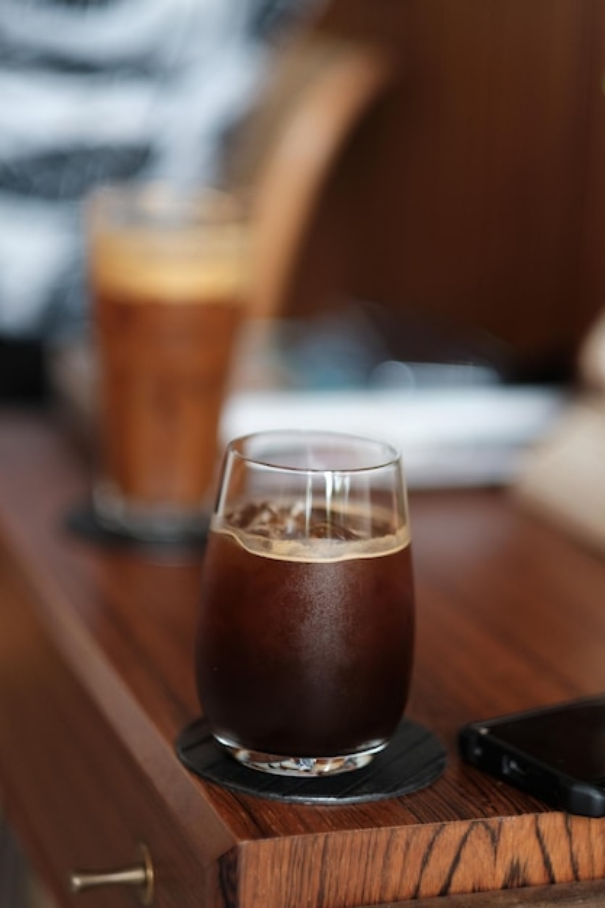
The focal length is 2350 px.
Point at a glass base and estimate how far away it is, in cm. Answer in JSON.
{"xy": [301, 762], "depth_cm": 80.8}
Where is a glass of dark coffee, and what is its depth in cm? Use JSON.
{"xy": [306, 602], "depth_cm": 79.0}
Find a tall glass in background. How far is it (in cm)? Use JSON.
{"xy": [163, 347], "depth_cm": 115.6}
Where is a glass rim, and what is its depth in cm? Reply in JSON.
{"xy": [315, 434], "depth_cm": 87.2}
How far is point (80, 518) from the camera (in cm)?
117.5
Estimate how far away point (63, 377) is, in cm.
143.0
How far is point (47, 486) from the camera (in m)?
1.252
